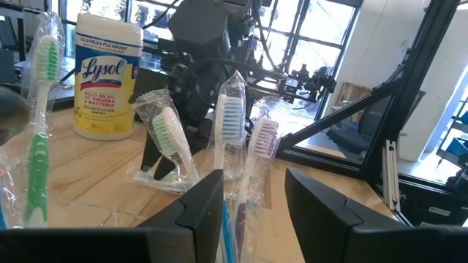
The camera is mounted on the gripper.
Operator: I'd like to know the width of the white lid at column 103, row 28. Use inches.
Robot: 1.3
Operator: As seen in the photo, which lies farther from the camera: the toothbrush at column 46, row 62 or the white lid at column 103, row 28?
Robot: white lid
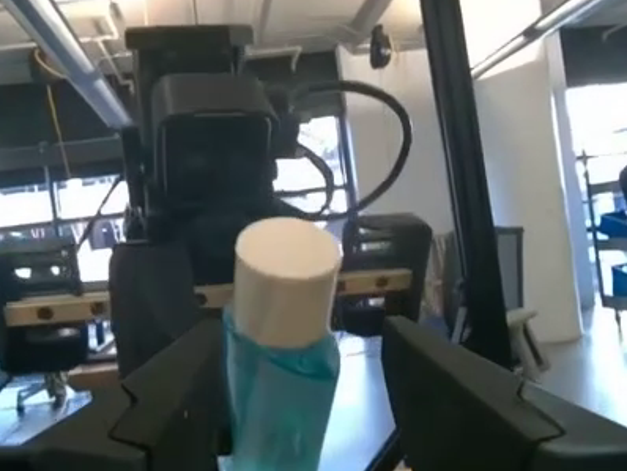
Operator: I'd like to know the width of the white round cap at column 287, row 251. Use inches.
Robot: 0.8
